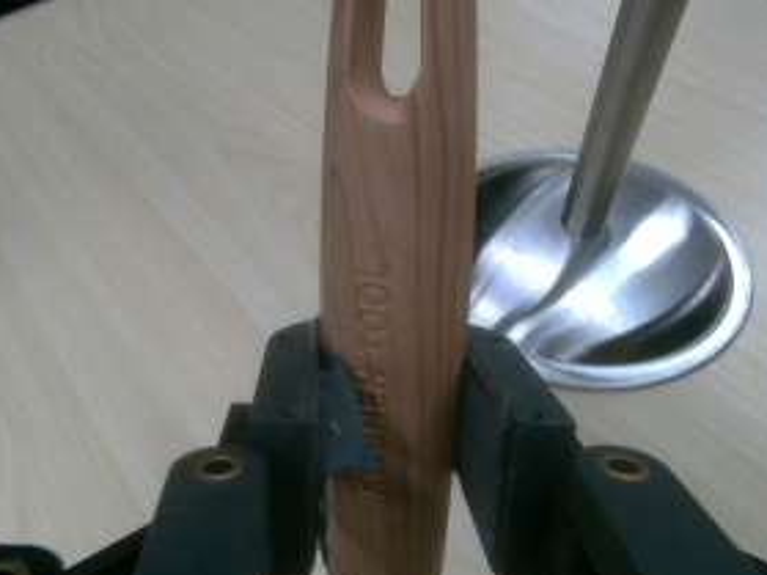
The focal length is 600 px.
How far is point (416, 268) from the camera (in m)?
0.083
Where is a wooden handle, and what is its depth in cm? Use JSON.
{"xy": [399, 138], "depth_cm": 7.9}
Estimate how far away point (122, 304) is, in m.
0.284
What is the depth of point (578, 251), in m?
0.259
